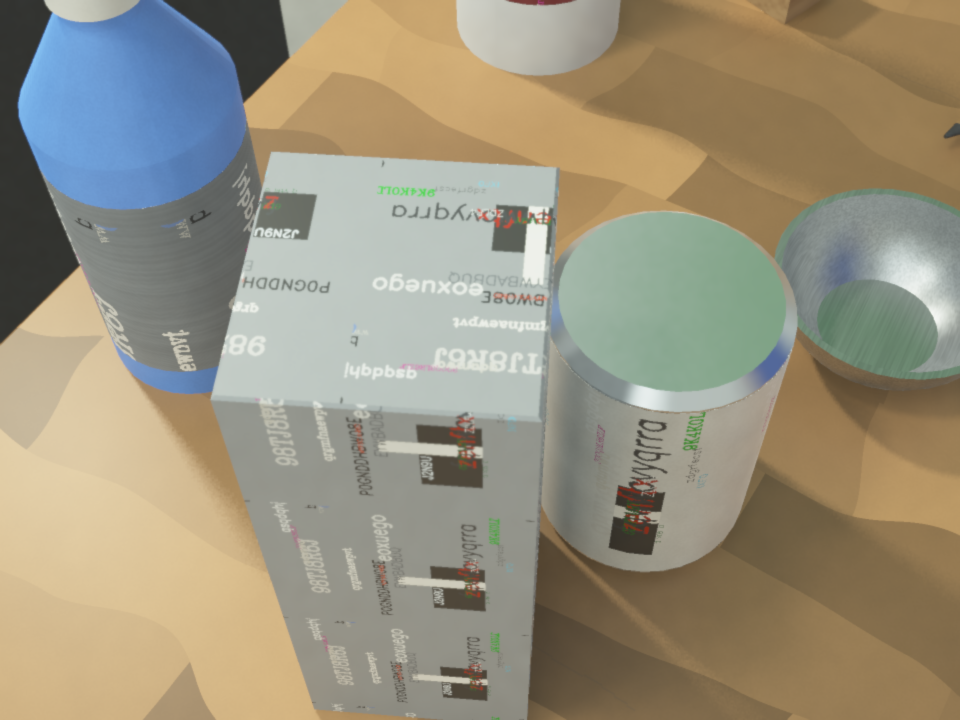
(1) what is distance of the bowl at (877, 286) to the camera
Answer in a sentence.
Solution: From the look of it, the bowl at (877, 286) is 20.2in from the camera.
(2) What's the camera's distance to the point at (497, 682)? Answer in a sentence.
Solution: The distance between the lens and the point at (497, 682) is 15.2in.
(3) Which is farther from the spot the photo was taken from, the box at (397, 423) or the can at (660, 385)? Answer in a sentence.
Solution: Looking at the box at (397, 423) and the can at (660, 385), the one further back is the can.
